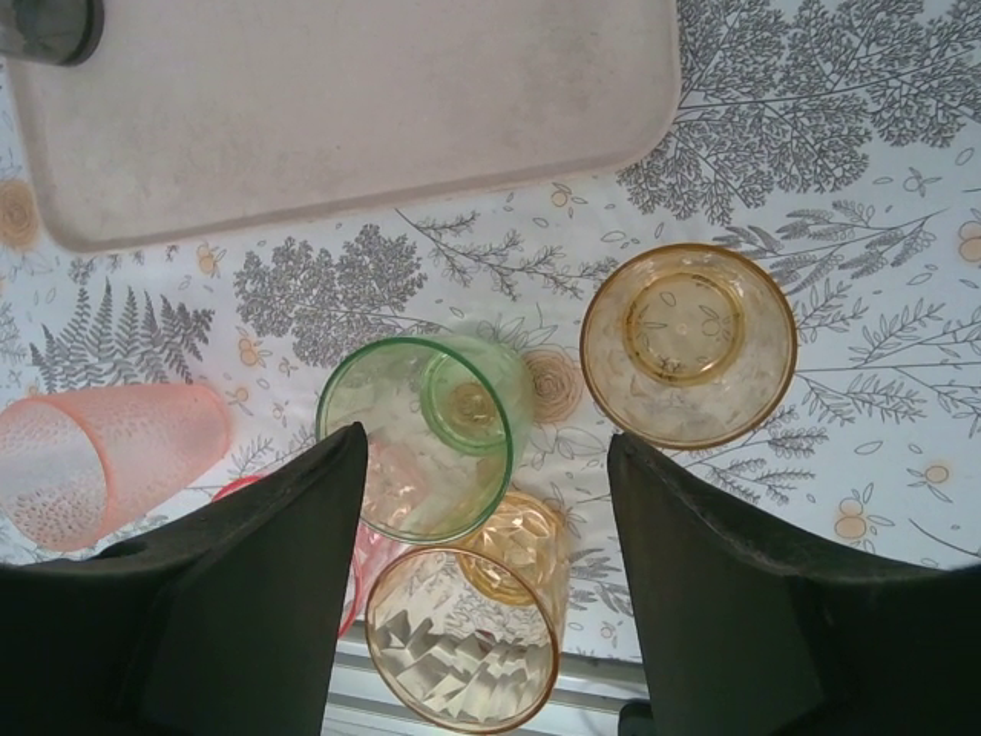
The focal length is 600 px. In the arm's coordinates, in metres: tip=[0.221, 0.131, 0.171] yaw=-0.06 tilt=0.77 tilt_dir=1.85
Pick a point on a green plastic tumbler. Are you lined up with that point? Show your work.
Green plastic tumbler: at (414, 445)
Going straight down, the gripper lands at: (590, 358)
Gap right in the picture ≈ -0.095 m
Gap up in the picture ≈ -0.052 m
Picture right, in the arm's axes = (cos(yaw), sin(yaw)) = (cos(-0.06), sin(-0.06)) = (0.998, -0.060)
Picture up, in the arm's axes = (-sin(yaw), cos(yaw)) = (0.060, 0.998)
Move = gap right · picture right + gap up · picture up = -0.095 · (0.998, -0.060) + (-0.052) · (0.060, 0.998) = (-0.098, -0.046) m
New position = tip + move = (0.221, 0.131) + (-0.098, -0.046) = (0.123, 0.085) m
Length of the move = √((-0.098)² + (-0.046)²) = 0.108 m
Lined up (within 0.02 m)? 0.108 ≥ 0.02, so no
